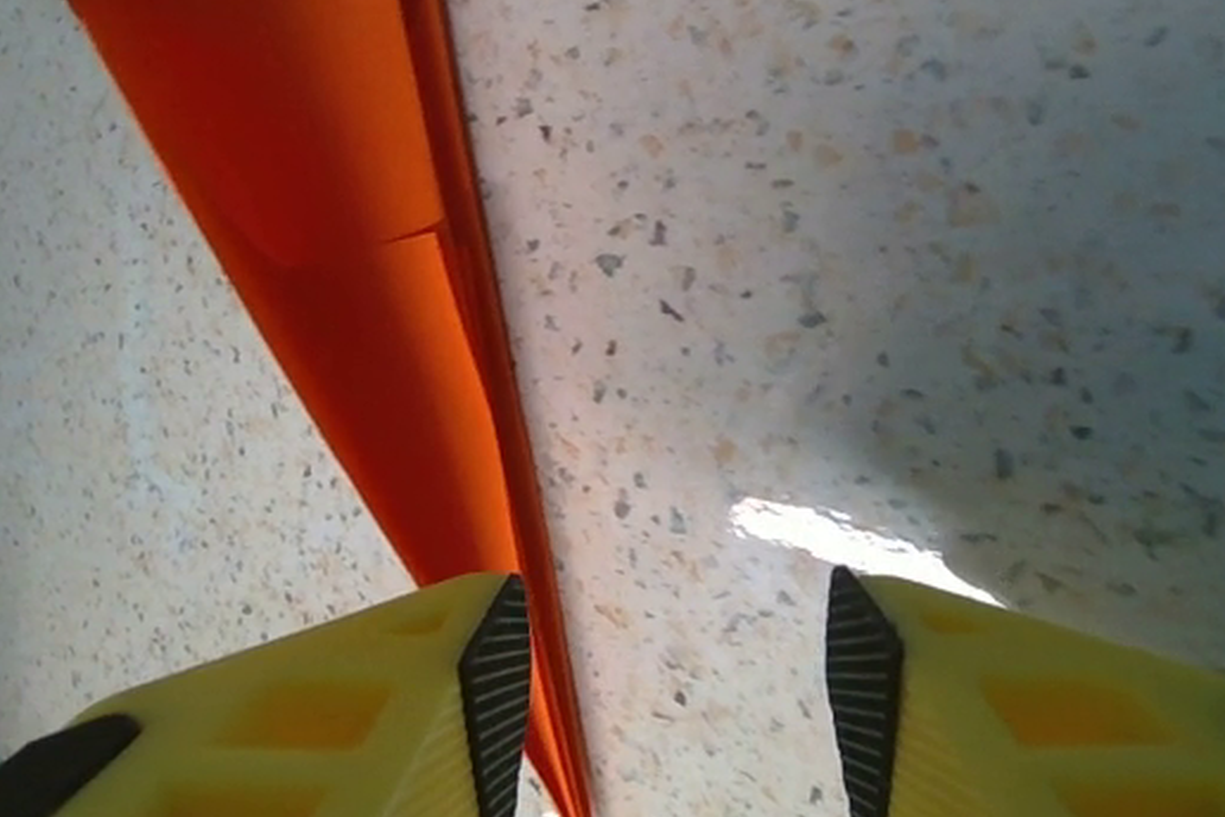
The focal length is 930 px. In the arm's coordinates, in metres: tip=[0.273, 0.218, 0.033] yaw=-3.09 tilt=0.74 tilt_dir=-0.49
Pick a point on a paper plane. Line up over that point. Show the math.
Paper plane: at (283, 100)
Spot straight below the gripper: (808, 541)
Gap right in the image ≈ -0.102 m
Gap up in the image ≈ 0.058 m
Image right, in the arm's axes = (cos(yaw), sin(yaw)) = (cos(-3.09), sin(-3.09)) = (-0.999, -0.052)
Image up, in the arm's axes = (-sin(yaw), cos(yaw)) = (0.052, -0.999)
Move = gap right × image right + gap up × image up = -0.102 × (-0.999, -0.052) + 0.058 × (0.052, -0.999) = (0.105, -0.053) m
Goal = tip + move = (0.273, 0.218) + (0.105, -0.053) = (0.378, 0.165) m
Length of the move = √(0.105² + (-0.053)²) = 0.118 m
Lined up already (within 0.02 m)? 0.118 ≥ 0.02, so no
